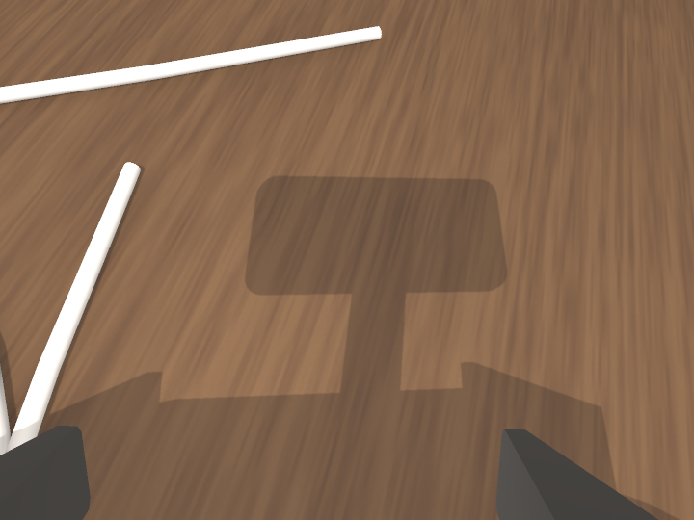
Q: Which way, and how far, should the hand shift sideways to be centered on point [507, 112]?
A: That's 6.9 centimeters right.
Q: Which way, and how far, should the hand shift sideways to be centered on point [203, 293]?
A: That's 2.9 centimeters left.
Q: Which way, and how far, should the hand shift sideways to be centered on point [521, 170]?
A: That's 7.0 centimeters right.
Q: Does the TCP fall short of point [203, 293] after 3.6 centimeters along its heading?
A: Yes
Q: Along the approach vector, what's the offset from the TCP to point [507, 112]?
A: Around 12.5 centimeters to go.
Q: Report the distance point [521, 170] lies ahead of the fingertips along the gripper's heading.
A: 10.5 centimeters more.
